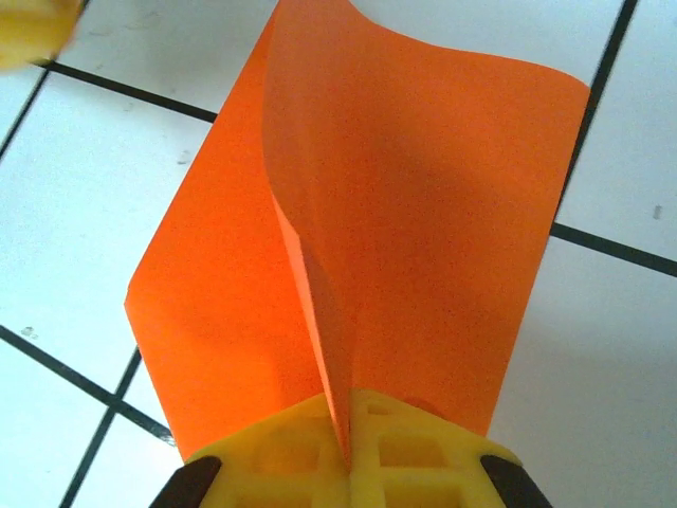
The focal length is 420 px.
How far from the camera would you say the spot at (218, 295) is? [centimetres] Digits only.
13.1
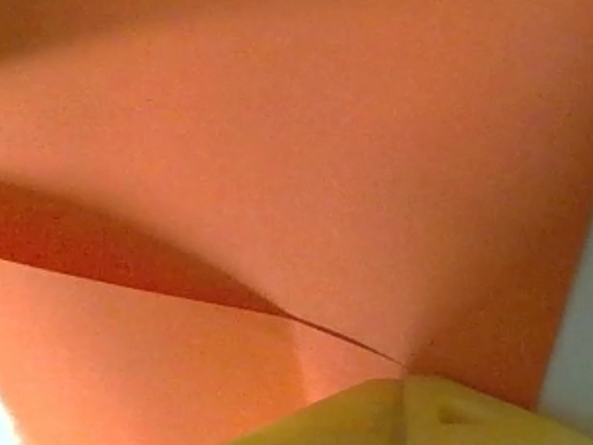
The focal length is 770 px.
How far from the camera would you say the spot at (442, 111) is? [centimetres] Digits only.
8.1
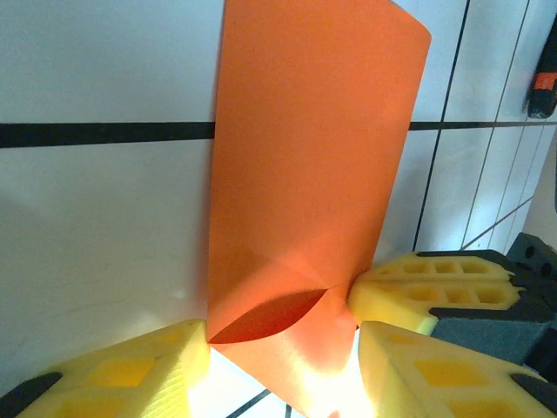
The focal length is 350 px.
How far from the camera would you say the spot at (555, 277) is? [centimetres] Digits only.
14.3
